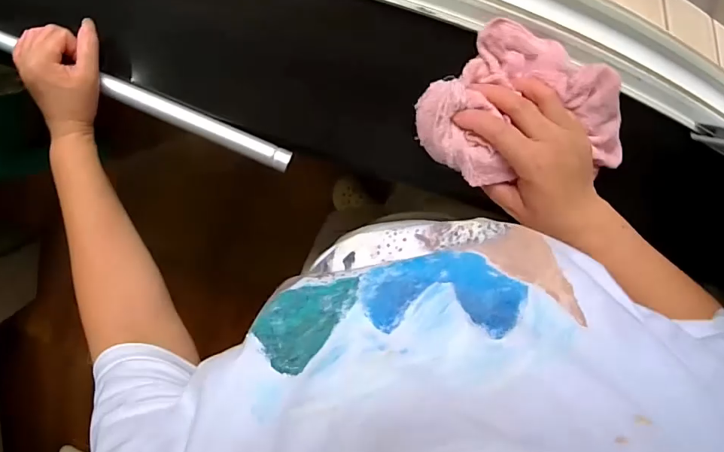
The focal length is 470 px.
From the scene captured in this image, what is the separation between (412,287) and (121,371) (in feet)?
0.707

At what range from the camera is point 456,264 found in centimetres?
30.4

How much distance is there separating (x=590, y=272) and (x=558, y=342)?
74mm

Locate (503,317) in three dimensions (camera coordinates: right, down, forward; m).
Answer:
(0.082, 0.053, 0.255)

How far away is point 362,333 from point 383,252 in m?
0.127

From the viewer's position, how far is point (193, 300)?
132.9 cm

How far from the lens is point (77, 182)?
346 millimetres

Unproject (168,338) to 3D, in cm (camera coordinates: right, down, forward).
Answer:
(-15.6, 9.8, 35.5)

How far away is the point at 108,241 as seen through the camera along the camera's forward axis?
34.2 cm

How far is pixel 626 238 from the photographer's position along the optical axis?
34.8cm

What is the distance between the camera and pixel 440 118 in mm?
353

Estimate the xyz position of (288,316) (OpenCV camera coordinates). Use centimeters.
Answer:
(-4.7, 6.0, 30.1)

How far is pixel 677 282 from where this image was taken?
0.355 metres

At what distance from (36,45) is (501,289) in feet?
1.401

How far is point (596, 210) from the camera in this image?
0.352 metres

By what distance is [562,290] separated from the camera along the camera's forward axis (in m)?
0.272

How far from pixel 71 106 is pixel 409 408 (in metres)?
0.351
